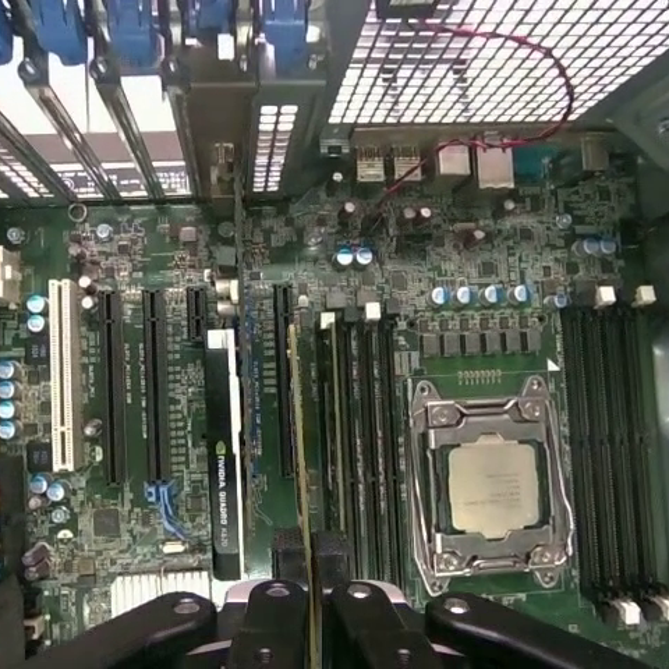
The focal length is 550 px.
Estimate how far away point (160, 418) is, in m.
0.259
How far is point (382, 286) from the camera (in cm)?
27.2
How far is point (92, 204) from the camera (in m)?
0.266
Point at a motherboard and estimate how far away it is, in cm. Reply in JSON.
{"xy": [400, 375], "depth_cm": 27.0}
